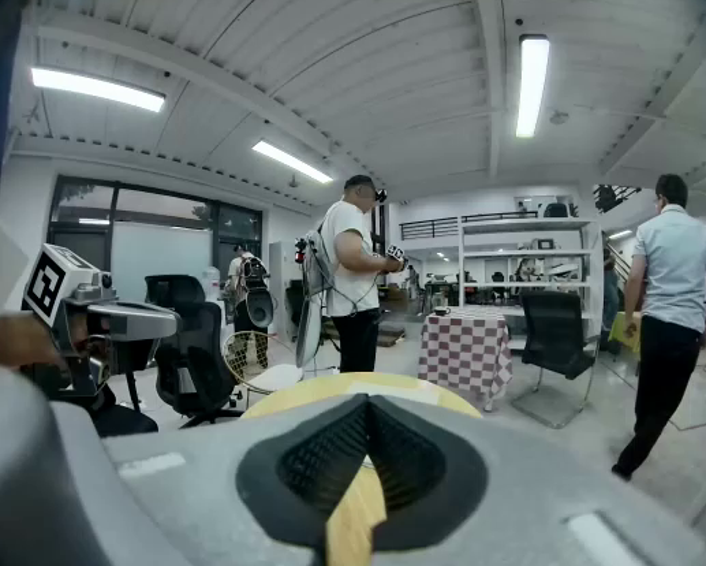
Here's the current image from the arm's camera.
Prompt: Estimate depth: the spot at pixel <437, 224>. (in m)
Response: 4.90 m

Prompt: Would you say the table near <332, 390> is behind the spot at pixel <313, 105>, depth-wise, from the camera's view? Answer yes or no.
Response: no

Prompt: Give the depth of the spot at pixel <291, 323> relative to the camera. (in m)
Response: 4.00 m

